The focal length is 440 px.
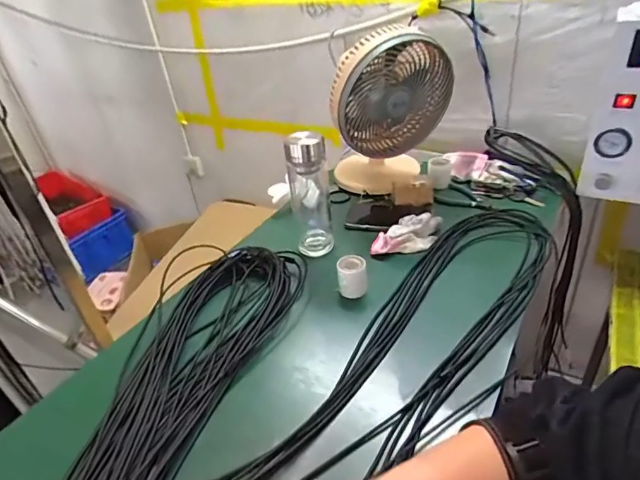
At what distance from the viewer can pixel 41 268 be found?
1.029m

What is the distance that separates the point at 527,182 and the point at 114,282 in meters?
1.445

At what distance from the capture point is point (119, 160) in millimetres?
2120

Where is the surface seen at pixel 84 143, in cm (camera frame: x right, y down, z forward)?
(-111.9, -46.2, 209.8)

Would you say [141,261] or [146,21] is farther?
[141,261]

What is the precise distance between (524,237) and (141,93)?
153.1 cm

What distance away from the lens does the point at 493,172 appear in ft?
2.918

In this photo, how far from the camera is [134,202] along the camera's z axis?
2.323 m

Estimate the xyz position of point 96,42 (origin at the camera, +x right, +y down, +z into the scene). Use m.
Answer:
(-0.830, -0.733, 1.636)

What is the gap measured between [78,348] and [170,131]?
0.931 metres

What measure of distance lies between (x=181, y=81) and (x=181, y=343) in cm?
117.9

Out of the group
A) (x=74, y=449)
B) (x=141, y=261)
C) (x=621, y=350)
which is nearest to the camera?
(x=74, y=449)

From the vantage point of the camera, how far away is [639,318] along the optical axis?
2.654 ft

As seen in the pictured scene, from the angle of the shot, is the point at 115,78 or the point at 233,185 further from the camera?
the point at 233,185

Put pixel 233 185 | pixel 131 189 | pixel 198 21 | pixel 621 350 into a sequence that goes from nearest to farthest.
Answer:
pixel 621 350
pixel 198 21
pixel 233 185
pixel 131 189

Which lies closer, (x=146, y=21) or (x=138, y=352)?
(x=138, y=352)

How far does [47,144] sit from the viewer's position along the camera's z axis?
2.156 metres

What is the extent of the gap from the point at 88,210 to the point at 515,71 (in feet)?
5.860

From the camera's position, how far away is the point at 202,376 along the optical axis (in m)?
0.562

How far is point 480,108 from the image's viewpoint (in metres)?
1.066

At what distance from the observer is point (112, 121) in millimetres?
1943

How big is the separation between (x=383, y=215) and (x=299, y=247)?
0.204m

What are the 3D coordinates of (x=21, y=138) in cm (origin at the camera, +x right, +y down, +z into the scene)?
(-142.9, -48.8, 210.7)
